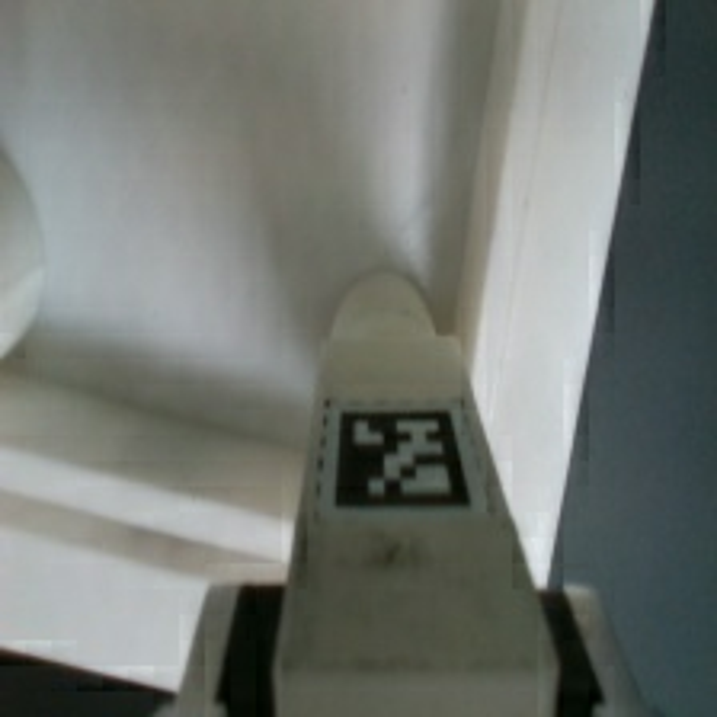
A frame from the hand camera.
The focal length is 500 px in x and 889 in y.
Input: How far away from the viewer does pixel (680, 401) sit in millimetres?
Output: 158 mm.
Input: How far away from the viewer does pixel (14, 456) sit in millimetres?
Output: 130 mm.
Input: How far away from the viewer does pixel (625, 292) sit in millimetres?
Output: 151 mm.
